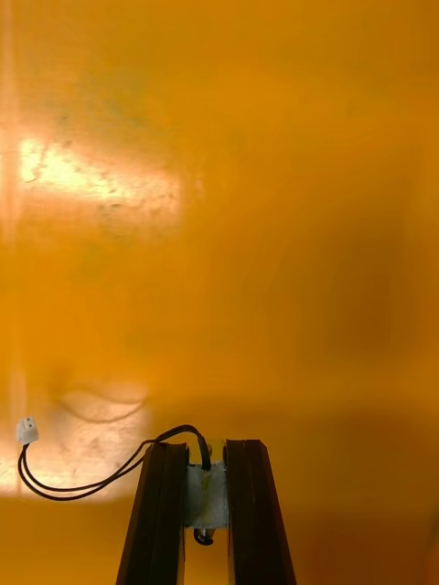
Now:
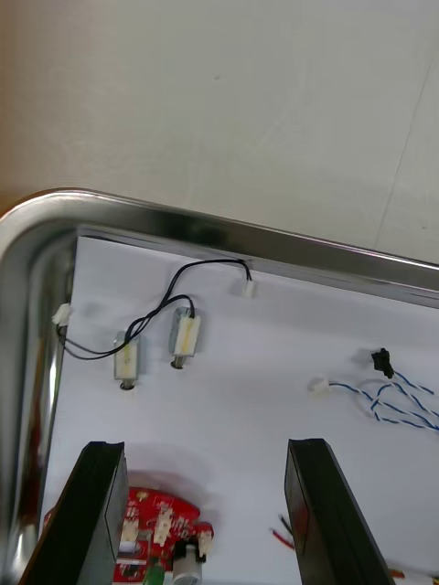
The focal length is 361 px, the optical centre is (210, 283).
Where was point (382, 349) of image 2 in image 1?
out of view
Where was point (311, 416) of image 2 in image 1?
out of view
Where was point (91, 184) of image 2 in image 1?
out of view
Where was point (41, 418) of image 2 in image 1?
out of view
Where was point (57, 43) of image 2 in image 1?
out of view
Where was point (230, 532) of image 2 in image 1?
out of view
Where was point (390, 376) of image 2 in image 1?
out of view
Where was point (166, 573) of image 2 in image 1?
out of view
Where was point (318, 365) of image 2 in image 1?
out of view
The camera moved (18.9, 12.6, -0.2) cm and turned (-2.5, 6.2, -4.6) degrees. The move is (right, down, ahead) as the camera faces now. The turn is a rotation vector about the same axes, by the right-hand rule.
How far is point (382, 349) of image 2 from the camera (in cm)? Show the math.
In image 1: out of view, so can't triangulate
Estimated depth ≈ 18.8 cm
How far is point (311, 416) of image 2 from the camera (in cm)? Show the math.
In image 1: out of view, so can't triangulate
Estimated depth ≈ 19.6 cm
